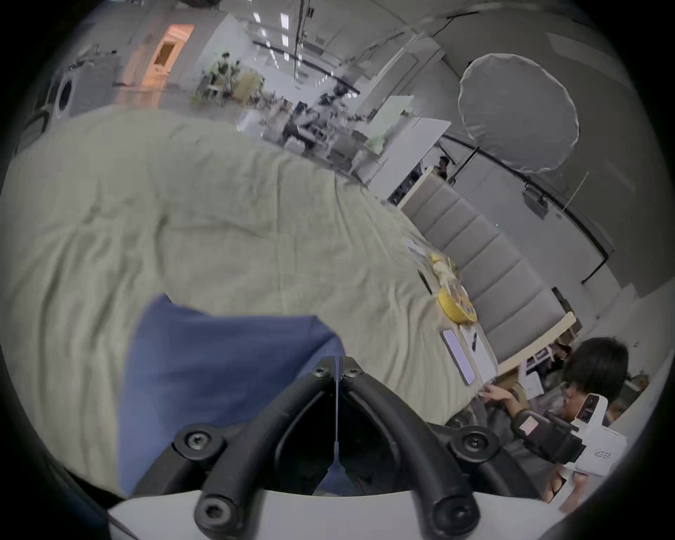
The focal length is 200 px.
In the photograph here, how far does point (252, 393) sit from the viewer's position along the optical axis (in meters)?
0.14

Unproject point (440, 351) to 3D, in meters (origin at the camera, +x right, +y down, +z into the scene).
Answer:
(0.228, 0.180, 0.387)

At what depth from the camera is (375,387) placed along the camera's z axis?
0.249ft

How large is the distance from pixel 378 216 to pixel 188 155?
71.5cm

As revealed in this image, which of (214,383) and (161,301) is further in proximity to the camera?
(161,301)

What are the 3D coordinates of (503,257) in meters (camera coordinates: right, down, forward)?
(0.732, -0.060, 0.691)

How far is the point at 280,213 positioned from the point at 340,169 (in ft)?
12.83

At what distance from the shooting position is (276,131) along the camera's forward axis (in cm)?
366.9

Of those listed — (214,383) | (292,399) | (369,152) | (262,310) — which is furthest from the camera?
(369,152)

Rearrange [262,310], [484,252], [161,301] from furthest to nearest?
1. [484,252]
2. [262,310]
3. [161,301]

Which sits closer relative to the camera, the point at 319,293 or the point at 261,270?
the point at 261,270

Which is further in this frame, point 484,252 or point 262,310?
point 484,252

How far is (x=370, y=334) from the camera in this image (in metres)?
0.31

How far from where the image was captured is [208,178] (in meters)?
0.33

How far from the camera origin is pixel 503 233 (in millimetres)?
705

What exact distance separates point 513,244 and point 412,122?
3.40 meters

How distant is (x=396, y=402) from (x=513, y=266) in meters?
0.94

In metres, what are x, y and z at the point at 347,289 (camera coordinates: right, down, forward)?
(0.016, 0.033, 0.350)

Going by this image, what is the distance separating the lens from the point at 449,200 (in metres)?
0.98

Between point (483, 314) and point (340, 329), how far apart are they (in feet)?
2.61

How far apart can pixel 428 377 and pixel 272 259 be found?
335mm

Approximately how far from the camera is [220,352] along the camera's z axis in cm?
14.7

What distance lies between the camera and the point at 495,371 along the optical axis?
528 mm
